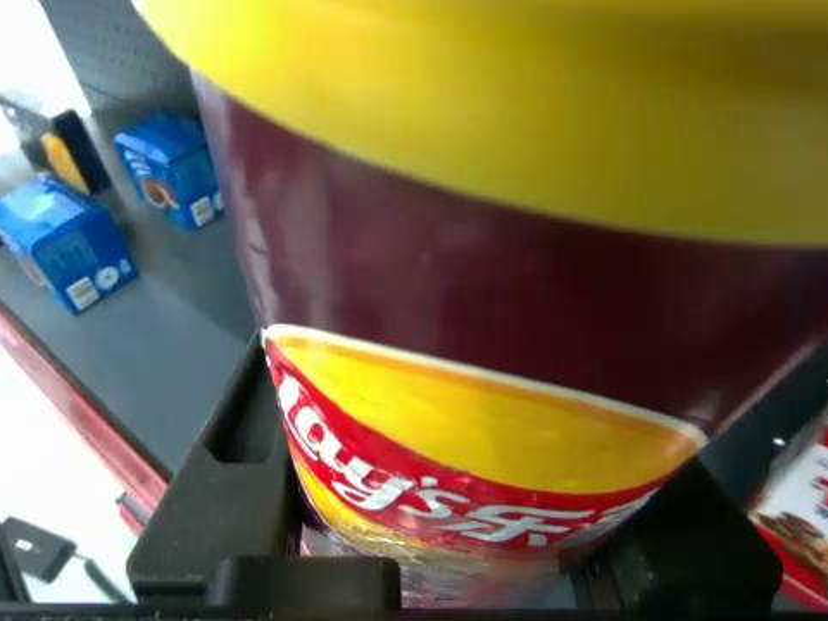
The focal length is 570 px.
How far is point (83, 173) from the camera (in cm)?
69.2
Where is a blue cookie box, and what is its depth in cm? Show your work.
Pixel: (57, 230)
Endpoints: (26, 185), (104, 295)
Size in pixels = √((104 − 26)² + (295 − 185)²) = 135 px
Physical size ≈ 13.5 cm
Depth = focal length × physical size ÷ size in pixels = 570 × 13.5 ÷ 135 = 57.0 cm
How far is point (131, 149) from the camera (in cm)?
63.7
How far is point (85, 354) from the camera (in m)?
0.554
